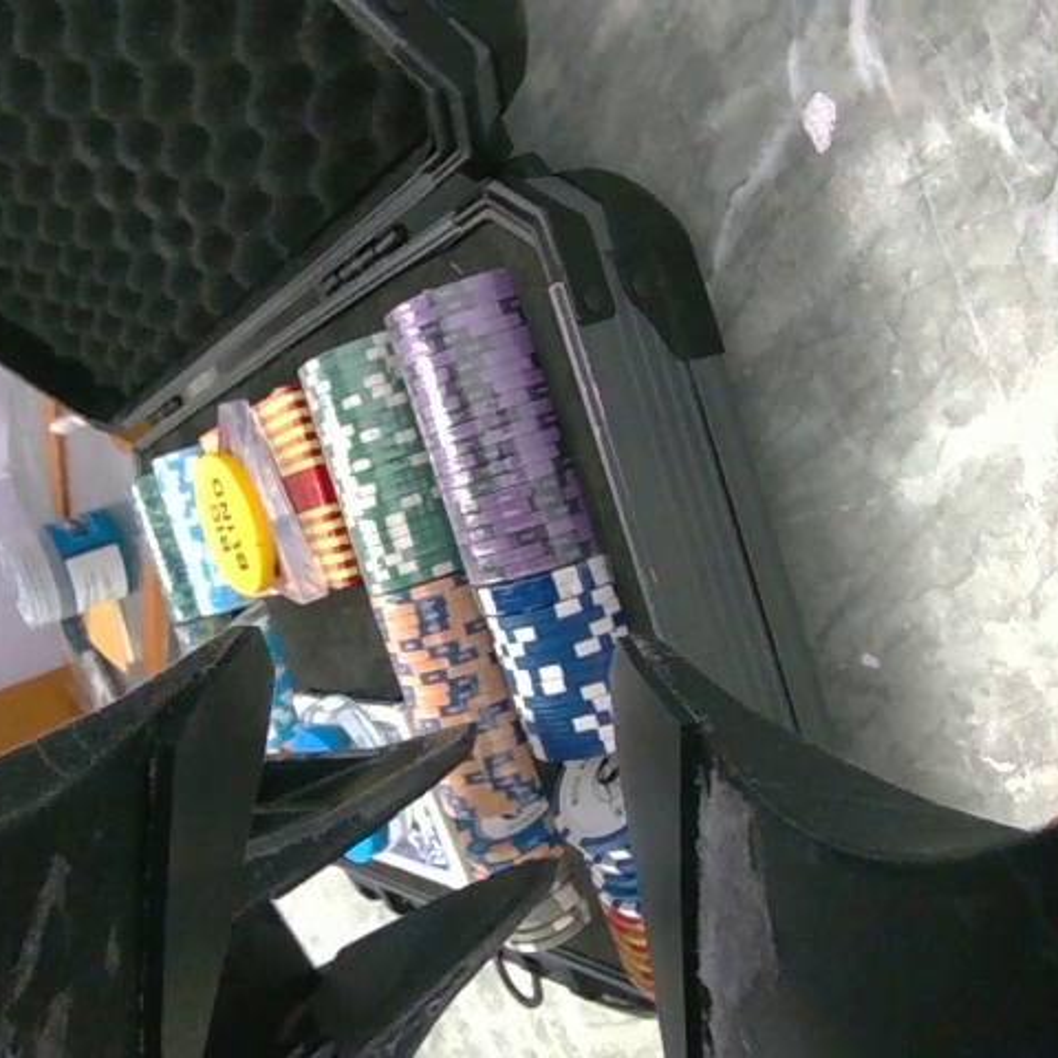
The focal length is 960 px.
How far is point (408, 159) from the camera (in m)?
0.226
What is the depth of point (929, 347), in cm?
19.6
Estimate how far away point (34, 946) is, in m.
0.066
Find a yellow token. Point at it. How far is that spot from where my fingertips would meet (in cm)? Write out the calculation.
Where the fingertips would meet: at (441, 644), depth ≈ 14.9 cm
Yellow token: at (236, 530), depth ≈ 31.9 cm
Forward = object depth - fingertip depth = 31.9 - 14.9 = 17.0 cm
Right of the fingertips ≈ -7.5 cm
Down from the fingertips ≈ -1.7 cm
Total distance = sqrt(forward^2 + right^2 + down^2) = sqrt(17.0^2 + (-7.5)^2 + (-1.7)^2) = 18.7 cm
